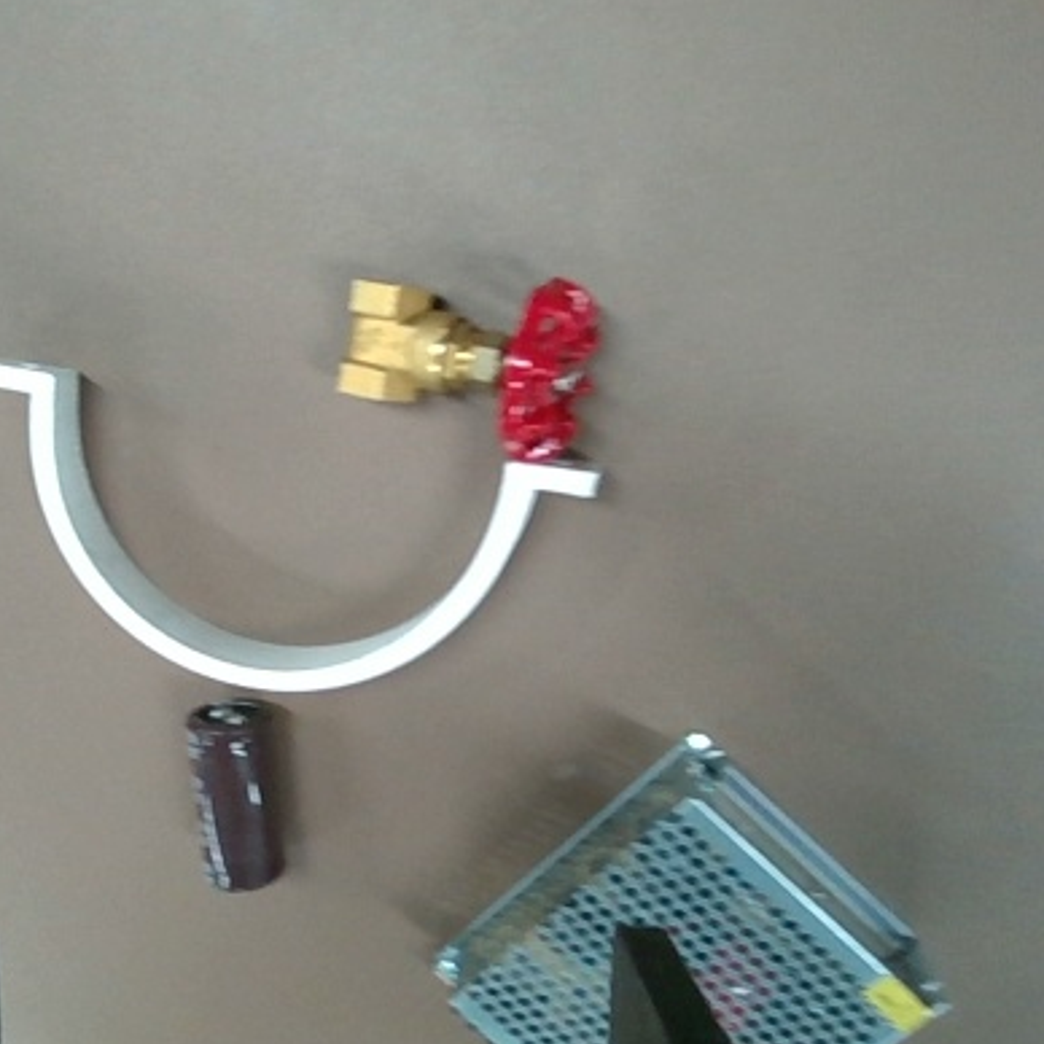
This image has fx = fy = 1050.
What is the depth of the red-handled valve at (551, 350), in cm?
28.5
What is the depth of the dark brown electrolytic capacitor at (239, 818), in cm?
36.1
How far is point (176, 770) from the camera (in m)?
0.386
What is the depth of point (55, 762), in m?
0.396
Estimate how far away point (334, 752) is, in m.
0.370
